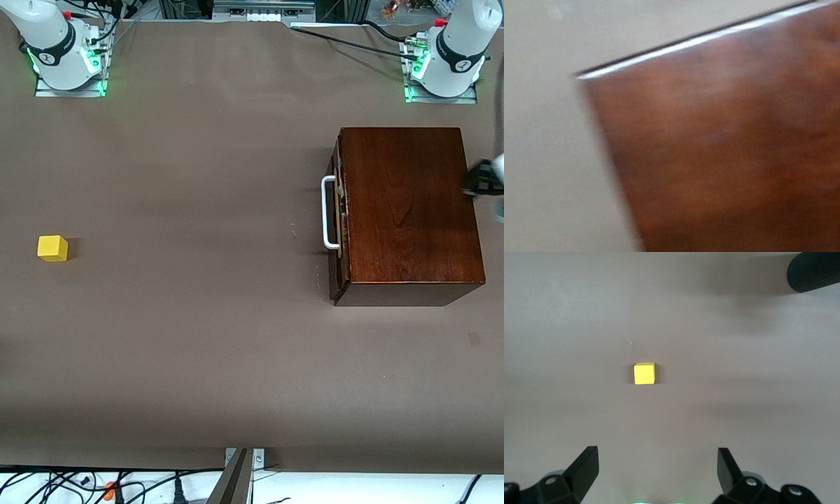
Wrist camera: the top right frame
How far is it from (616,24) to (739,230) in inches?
10.93

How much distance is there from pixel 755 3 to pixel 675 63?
0.224 meters

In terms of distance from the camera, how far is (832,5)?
0.911 ft

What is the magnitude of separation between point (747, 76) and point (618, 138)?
87 millimetres

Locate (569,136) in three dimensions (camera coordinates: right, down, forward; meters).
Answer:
(-0.107, 0.011, 0.532)

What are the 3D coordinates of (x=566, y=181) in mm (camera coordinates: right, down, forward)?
(-112, 60, 542)

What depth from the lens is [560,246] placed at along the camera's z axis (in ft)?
1.822

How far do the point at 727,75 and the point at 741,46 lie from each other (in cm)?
1.9

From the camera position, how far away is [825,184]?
29.6 centimetres

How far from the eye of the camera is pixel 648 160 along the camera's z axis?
12.11 inches

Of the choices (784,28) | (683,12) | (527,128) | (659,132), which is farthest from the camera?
(527,128)

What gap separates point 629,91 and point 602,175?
0.250 m

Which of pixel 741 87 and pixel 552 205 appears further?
pixel 552 205

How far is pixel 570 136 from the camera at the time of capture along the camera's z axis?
53.2 centimetres

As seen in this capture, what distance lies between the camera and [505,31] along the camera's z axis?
1.710ft

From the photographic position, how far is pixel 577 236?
55.1 centimetres

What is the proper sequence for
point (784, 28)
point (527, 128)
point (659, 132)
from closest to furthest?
point (784, 28), point (659, 132), point (527, 128)

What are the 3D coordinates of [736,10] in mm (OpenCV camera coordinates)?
(65, -115, 488)

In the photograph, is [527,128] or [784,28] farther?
[527,128]

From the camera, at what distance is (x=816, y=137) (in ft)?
0.957

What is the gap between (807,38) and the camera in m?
0.283

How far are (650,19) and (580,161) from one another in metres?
0.167

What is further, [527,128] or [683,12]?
[527,128]
